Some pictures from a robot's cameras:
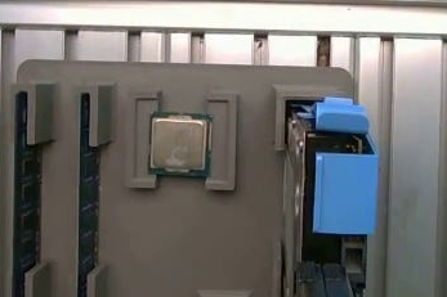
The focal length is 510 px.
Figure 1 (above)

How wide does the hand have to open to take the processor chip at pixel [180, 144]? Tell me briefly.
Best guess: 0.036 metres.
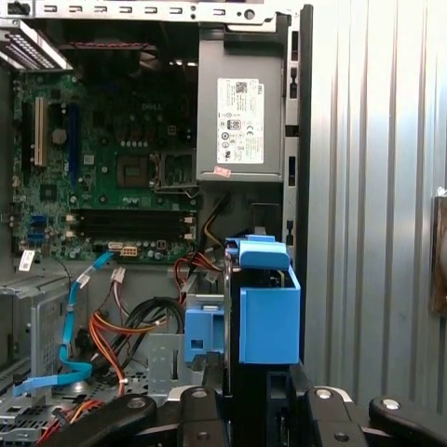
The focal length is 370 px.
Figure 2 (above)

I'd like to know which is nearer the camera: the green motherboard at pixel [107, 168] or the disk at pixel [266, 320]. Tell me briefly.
Closer: the disk
